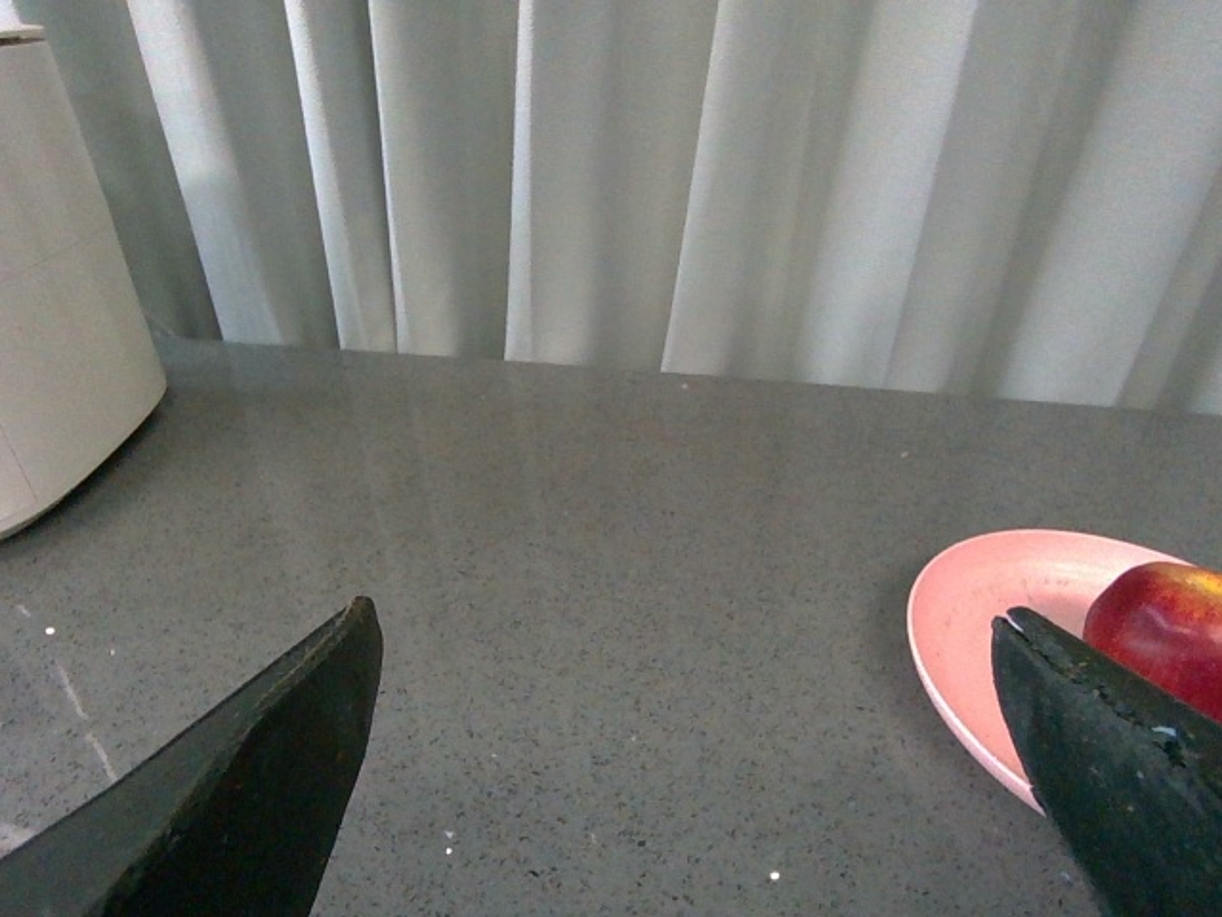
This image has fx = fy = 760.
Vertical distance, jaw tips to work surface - 0.23 m
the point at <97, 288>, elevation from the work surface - 0.13 m
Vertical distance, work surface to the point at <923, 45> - 0.29 m
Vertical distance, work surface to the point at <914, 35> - 0.29 m
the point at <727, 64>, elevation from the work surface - 0.27 m
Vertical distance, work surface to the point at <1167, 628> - 0.06 m
